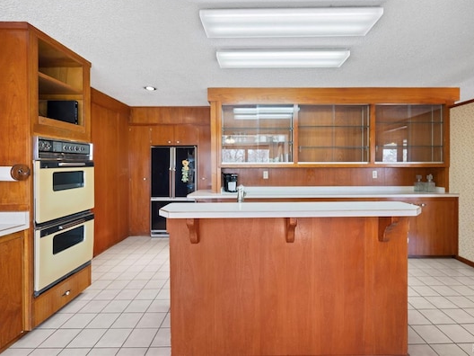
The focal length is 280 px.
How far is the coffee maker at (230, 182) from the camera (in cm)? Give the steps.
Endpoints: (229, 172), (229, 192)
Actual size ≈ 29.9 cm
Size in pixels = 192 - 172 = 20 px
Distance = focal length · actual size / size in pixels = 280 · 29.9 / 20 = 418.6 cm
